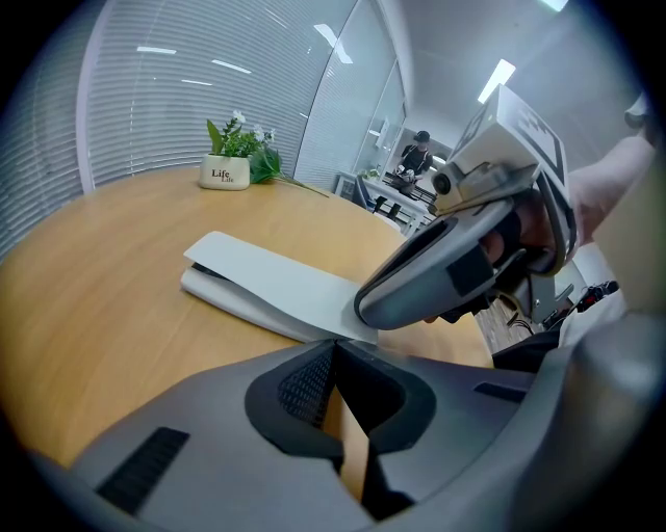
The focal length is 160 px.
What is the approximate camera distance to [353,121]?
1284 mm

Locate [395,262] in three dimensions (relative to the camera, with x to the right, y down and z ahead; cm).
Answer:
(4.7, -0.2, 11.5)

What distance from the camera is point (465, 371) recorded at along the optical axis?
4.9cm

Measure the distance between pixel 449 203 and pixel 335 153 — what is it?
1660 mm

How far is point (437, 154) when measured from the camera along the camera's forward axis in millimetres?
3233

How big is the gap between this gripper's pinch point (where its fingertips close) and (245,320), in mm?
81

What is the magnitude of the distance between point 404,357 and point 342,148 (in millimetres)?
1868

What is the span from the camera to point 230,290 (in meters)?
0.11

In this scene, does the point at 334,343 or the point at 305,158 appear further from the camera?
the point at 305,158

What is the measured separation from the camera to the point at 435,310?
2.92 inches

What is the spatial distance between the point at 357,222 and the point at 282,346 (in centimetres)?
34.3

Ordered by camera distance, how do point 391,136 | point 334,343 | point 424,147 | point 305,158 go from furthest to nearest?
point 391,136 → point 424,147 → point 305,158 → point 334,343

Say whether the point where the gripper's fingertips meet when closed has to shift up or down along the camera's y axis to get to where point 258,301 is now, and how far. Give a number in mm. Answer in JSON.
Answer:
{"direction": "up", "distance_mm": 24}

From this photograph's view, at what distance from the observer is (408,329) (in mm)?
164

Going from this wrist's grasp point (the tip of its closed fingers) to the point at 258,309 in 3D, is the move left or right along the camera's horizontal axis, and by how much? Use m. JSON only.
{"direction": "left", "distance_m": 0.067}

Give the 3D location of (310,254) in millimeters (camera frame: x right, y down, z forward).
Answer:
(-33, -16, 214)

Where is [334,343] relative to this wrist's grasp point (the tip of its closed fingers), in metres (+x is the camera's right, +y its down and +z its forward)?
(-0.008, 0.000, -0.009)

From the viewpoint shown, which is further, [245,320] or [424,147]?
[424,147]

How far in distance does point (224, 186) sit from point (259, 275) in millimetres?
329

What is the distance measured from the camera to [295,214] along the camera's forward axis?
0.30 metres

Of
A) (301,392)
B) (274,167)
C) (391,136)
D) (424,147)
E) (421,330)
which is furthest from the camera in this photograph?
(391,136)

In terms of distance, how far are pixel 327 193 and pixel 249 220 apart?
0.40 meters

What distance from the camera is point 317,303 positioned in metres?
0.12

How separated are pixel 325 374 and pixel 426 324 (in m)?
0.15

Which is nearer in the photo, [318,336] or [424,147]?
[318,336]

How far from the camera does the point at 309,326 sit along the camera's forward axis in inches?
4.31

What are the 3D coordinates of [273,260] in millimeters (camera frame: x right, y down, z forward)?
(-59, -5, 145)
